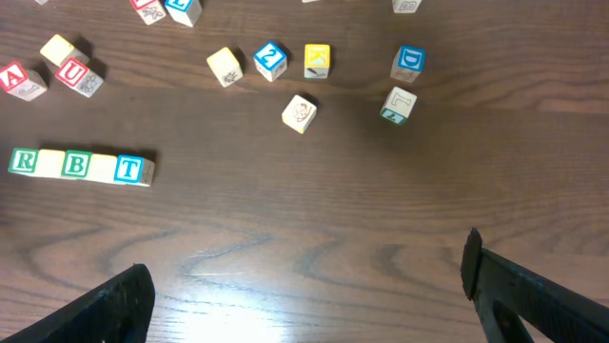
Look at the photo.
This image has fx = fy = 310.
estimated depth of the spot at column 91, row 160 (millimetres) = 349
the spot at column 91, row 160 → the spot at column 461, row 35 length (millimetres) = 492
the spot at column 461, row 35 camera depth (millimetres) = 416
distance from camera to the spot at column 564, row 168 (millimetres) = 388
